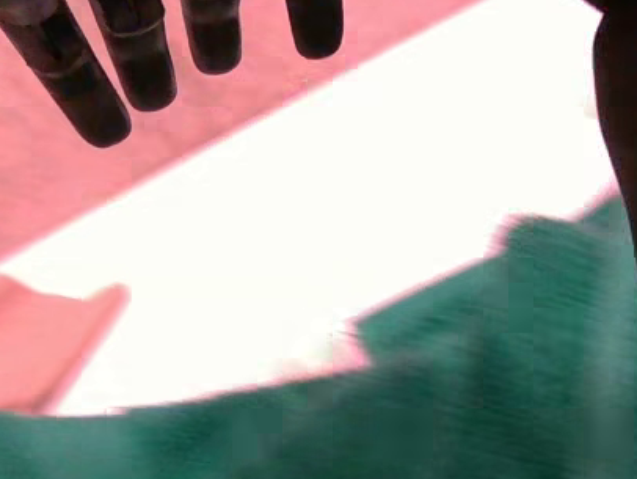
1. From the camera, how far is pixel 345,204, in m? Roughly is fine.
Close to 0.45 m.
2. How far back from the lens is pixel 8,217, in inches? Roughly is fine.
26 in, roughly.
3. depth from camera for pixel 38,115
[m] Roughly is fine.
Its depth is about 0.64 m.
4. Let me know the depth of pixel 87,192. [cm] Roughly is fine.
Roughly 68 cm.
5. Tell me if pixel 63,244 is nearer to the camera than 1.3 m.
Yes
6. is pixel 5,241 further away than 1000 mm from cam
No
